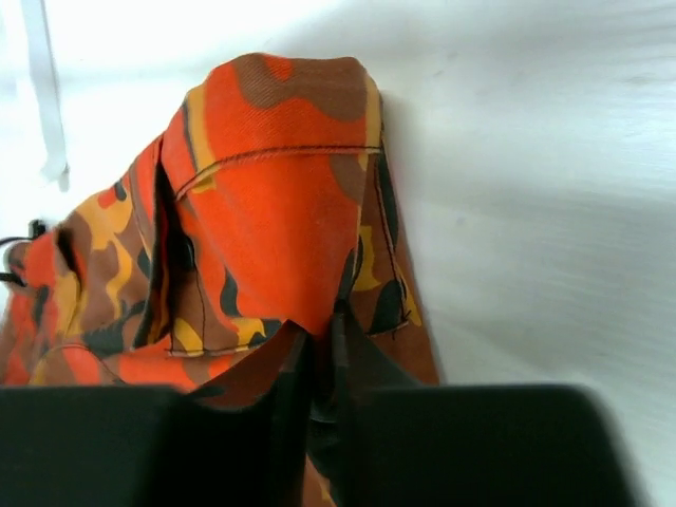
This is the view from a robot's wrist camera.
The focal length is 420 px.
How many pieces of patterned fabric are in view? Just one
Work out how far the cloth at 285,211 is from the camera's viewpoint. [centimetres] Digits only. 12.3
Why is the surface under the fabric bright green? The surface isn't green; it is white.
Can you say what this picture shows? Dark gripper fingers are at a bunched-up camouflage-patterned garment or cloth lying on a white surface.
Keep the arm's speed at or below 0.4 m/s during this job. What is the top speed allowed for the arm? 0.4 m/s
